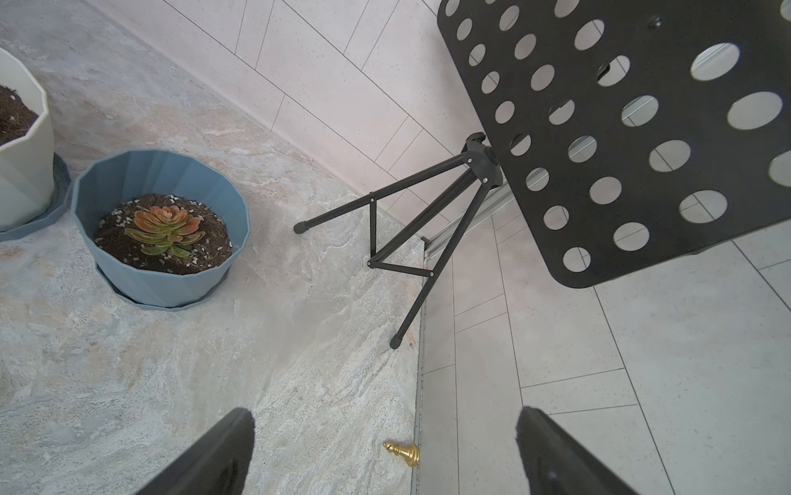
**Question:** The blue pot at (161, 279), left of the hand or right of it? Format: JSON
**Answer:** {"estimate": "left"}

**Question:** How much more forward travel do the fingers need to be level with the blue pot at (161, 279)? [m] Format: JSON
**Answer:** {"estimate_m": 0.15}

